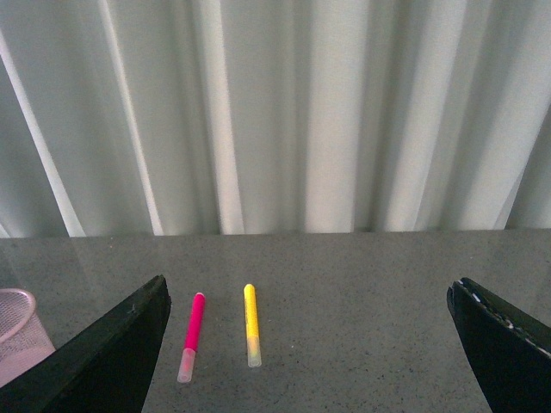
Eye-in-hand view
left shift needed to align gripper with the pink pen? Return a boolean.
True

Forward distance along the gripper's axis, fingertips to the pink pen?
22.8 centimetres.

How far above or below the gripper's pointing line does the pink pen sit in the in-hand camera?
Down by 28.2 centimetres.

